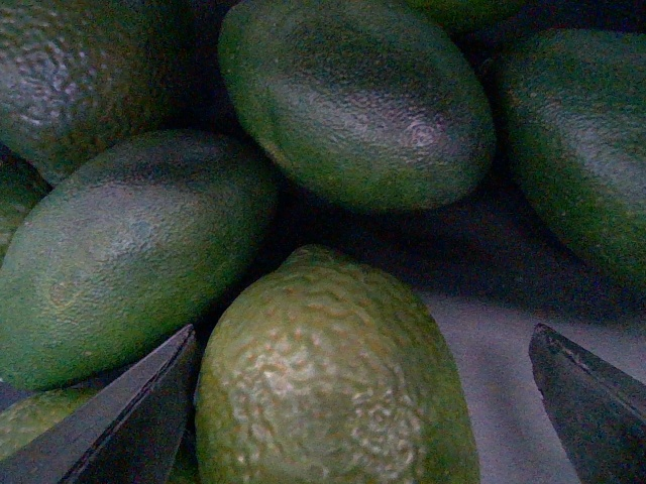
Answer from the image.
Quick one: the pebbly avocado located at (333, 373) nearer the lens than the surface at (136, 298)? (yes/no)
yes
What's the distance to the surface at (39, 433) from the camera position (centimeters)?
Roughly 9.7 centimeters from the viewpoint.
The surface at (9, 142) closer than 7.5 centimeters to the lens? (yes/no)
no
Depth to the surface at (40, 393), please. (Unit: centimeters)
Roughly 11.1 centimeters.
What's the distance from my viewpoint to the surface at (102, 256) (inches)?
Depth: 3.7 inches.
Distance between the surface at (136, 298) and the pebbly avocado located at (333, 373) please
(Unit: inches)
About 2.1 inches.
